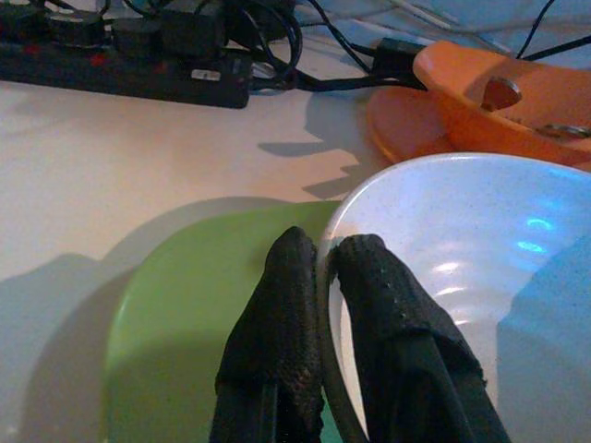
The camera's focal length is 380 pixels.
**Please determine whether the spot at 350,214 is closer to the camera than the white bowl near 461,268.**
Yes

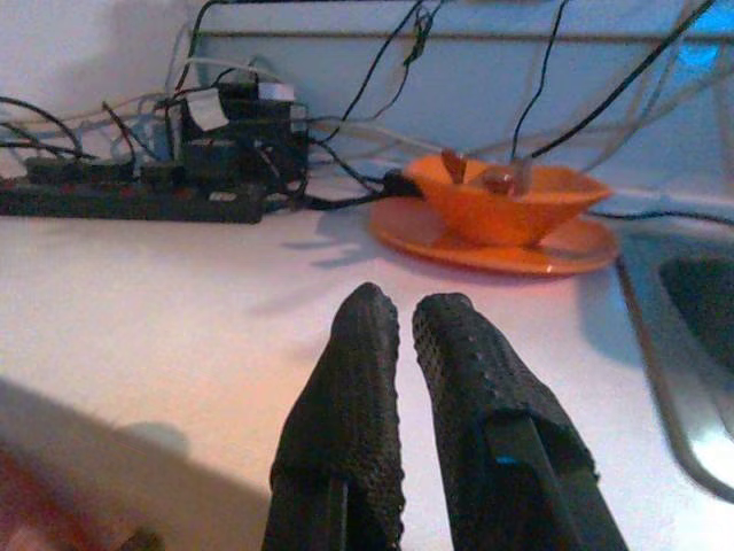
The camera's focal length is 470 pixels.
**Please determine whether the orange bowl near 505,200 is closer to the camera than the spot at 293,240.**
Yes

